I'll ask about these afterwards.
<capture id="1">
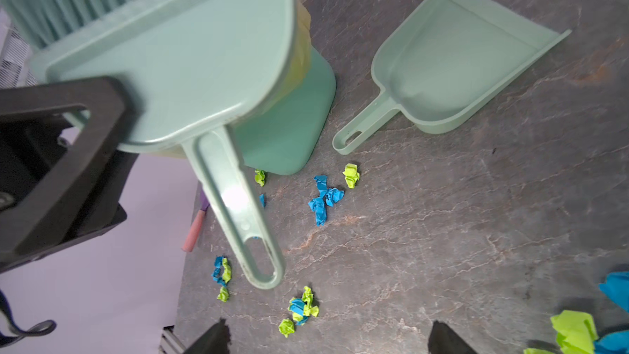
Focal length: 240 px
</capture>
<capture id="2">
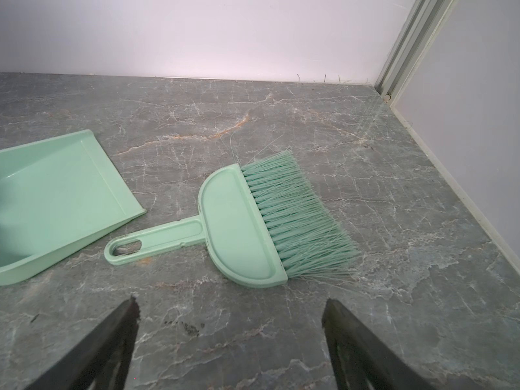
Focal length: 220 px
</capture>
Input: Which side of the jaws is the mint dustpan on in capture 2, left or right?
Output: left
